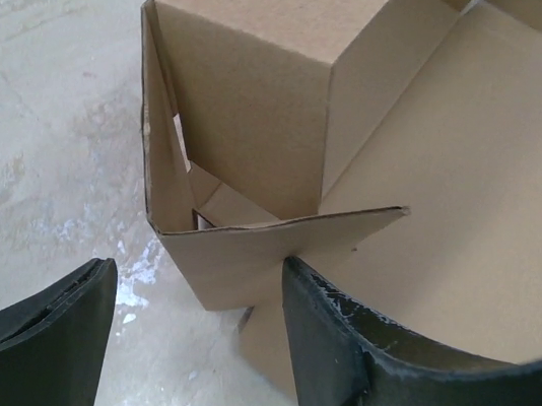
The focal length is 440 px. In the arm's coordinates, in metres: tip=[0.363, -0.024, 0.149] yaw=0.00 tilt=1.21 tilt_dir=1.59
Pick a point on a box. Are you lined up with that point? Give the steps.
Box: pixel (504, 145)
Going straight down, the gripper lands at: (218, 314)
Offset right in the image: about 0.202 m
Offset up in the image: about 0.114 m
Image right, in the arm's axes = (cos(yaw), sin(yaw)) = (cos(0.00), sin(0.00)) = (1.000, 0.000)
Image up, in the arm's axes = (-sin(yaw), cos(yaw)) = (0.000, 1.000)
Move = offset right * image right + offset up * image up = 0.202 * (1.000, 0.000) + 0.114 * (0.000, 1.000) = (0.202, 0.114) m
Goal = tip + move = (0.363, -0.024) + (0.202, 0.114) = (0.565, 0.090) m
Length of the move = sqrt(0.202^2 + 0.114^2) = 0.232 m
Lined up (within 0.02 m)? 0.232 >= 0.02, so no
